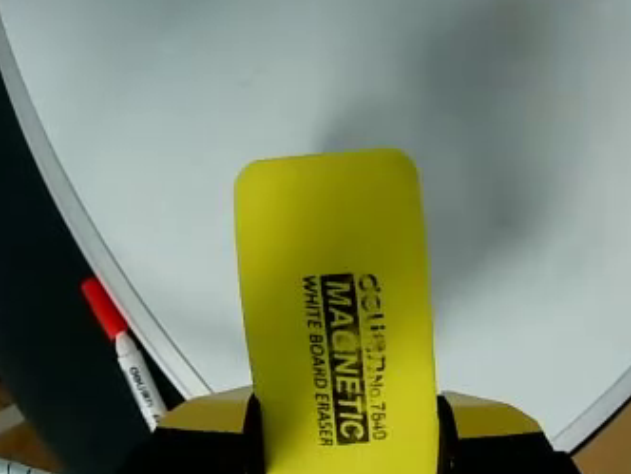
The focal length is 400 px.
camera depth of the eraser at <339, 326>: 10 centimetres
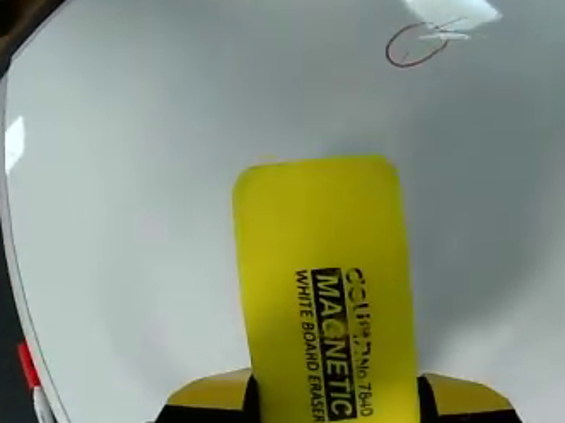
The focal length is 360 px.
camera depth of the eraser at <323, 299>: 9 centimetres
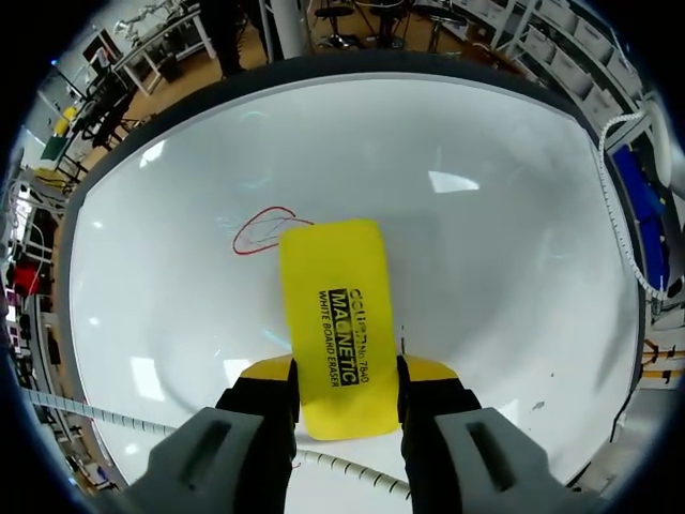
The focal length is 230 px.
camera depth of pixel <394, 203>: 14 centimetres
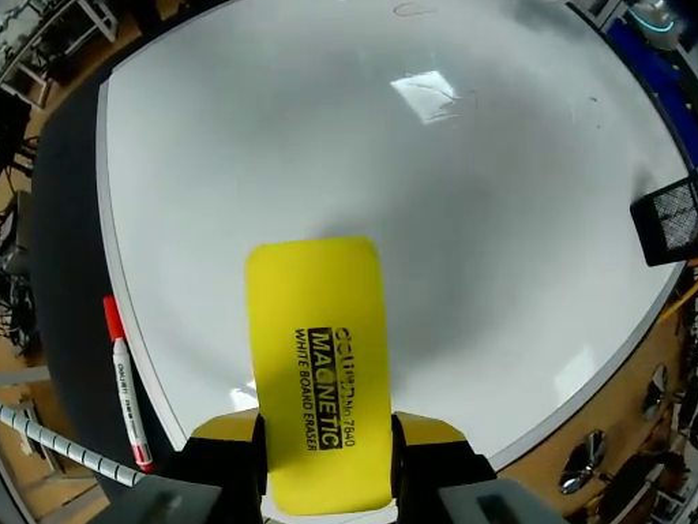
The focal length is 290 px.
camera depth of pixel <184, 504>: 4 centimetres
